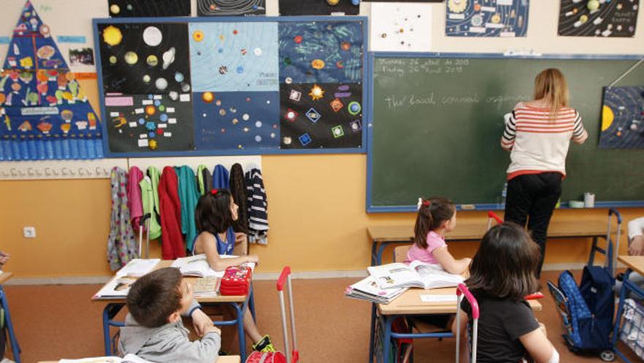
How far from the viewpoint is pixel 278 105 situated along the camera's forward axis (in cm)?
387

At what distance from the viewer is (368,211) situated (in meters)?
4.10

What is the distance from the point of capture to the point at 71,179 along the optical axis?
13.1 feet

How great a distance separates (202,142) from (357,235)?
1.62 meters

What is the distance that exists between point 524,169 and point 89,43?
3.65 meters

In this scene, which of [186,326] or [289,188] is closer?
[186,326]

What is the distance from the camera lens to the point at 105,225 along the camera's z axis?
4069 millimetres

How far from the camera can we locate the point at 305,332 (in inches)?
129

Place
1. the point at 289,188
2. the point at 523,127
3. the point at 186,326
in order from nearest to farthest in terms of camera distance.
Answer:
the point at 186,326 → the point at 523,127 → the point at 289,188

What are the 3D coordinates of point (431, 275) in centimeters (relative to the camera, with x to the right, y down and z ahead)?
(58, 49, 238)

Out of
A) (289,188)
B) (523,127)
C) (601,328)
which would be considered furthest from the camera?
(289,188)

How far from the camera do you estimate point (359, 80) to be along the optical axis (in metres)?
3.86

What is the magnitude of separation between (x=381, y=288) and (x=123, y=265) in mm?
2648

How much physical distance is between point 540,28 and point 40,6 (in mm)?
4165

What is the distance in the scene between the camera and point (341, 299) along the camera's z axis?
3.78m

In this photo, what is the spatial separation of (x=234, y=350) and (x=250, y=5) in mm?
2650

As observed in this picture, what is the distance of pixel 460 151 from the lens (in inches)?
159

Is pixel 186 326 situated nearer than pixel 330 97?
Yes

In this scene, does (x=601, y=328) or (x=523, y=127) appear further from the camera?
(x=523, y=127)

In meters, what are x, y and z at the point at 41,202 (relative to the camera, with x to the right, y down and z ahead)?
(-2.49, 0.19, 4.01)

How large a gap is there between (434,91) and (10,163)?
3.74 metres

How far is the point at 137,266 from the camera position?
8.78 feet

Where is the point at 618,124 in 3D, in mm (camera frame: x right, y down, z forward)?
(2668, -514, 4068)
